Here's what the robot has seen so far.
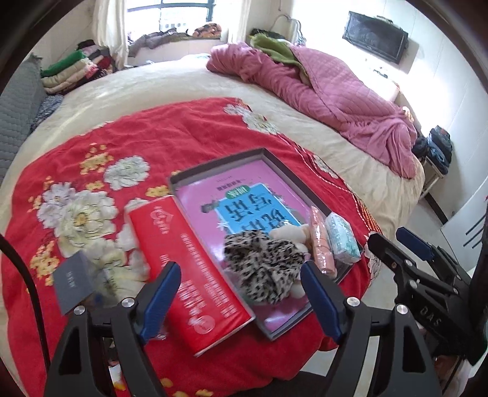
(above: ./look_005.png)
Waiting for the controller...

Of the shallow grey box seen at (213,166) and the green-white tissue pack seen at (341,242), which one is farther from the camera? the shallow grey box
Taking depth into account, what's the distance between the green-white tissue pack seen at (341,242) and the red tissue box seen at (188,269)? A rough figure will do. 21 centimetres
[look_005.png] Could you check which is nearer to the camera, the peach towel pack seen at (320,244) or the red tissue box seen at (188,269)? the red tissue box
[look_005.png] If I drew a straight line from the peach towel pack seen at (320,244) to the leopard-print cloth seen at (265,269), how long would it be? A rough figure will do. 9 centimetres
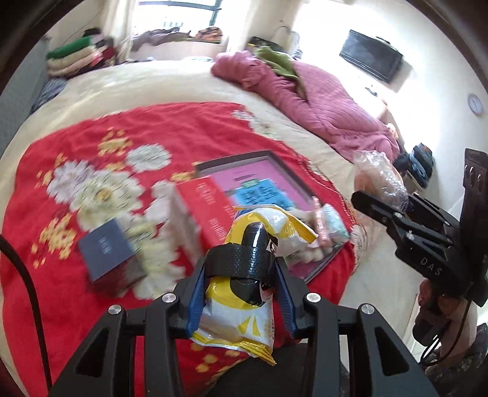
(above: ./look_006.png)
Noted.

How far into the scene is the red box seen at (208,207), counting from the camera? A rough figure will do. 25 centimetres
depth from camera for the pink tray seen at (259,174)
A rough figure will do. 45 centimetres
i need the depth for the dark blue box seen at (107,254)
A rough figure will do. 19 centimetres
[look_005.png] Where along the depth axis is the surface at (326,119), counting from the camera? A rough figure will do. 61 centimetres
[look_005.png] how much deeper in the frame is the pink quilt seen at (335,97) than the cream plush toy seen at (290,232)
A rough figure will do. 35 centimetres
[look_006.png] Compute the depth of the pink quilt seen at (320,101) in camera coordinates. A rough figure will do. 78 centimetres
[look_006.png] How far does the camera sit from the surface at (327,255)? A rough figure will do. 33 centimetres
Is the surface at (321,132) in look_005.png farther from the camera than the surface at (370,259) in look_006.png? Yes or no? no
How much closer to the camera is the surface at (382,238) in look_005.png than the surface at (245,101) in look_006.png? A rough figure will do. 65 centimetres
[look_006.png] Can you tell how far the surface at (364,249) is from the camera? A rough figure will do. 43 centimetres
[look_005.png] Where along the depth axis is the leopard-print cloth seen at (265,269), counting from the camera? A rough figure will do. 19 centimetres
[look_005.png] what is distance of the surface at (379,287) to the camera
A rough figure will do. 78 centimetres
